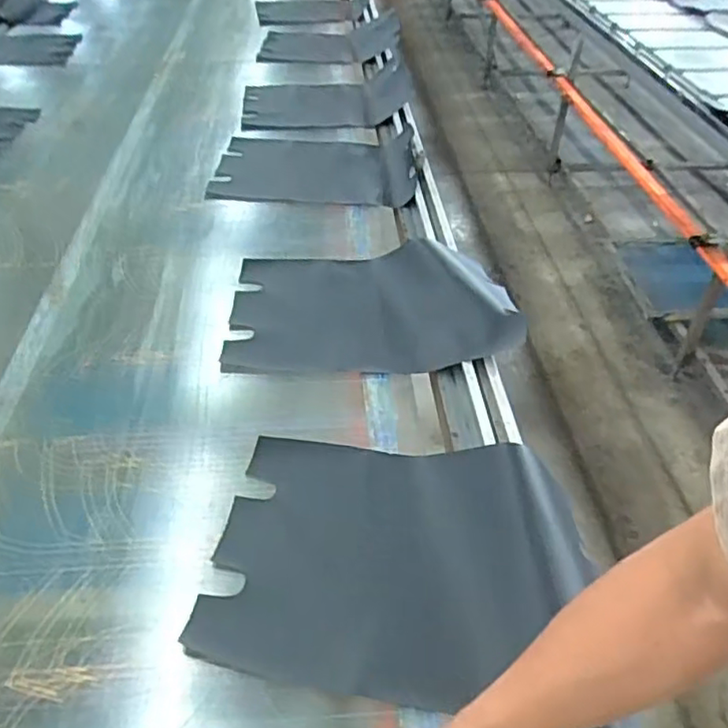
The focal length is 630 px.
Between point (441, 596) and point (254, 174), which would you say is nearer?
point (441, 596)

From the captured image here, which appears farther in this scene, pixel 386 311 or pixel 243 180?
pixel 243 180

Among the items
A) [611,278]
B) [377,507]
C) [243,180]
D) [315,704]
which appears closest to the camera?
[315,704]

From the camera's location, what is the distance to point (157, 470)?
83.6 cm

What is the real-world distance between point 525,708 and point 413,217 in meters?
1.095

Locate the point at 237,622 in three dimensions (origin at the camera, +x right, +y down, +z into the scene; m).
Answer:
(-0.138, 0.282, 0.688)

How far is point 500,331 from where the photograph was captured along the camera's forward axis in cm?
100.1

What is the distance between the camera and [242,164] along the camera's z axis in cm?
156.5

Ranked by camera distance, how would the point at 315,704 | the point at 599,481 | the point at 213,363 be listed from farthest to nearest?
1. the point at 599,481
2. the point at 213,363
3. the point at 315,704

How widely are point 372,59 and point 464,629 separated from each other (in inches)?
76.55

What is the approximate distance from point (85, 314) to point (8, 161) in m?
0.753

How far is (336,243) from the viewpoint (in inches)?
51.00

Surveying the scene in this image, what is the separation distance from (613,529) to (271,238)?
1135 mm

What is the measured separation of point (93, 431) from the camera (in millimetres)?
887

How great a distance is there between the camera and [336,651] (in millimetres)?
676

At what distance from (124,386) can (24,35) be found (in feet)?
6.770

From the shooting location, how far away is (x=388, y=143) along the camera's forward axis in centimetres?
163.9

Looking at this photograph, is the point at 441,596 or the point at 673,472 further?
the point at 673,472

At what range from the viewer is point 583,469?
1802mm

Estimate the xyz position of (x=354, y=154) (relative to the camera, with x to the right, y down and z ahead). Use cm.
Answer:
(-2.5, -54.0, 162.6)

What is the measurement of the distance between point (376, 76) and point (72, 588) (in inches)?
71.47

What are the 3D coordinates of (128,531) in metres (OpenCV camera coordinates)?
(-0.290, 0.205, 0.774)

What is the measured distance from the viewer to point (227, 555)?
0.745 meters
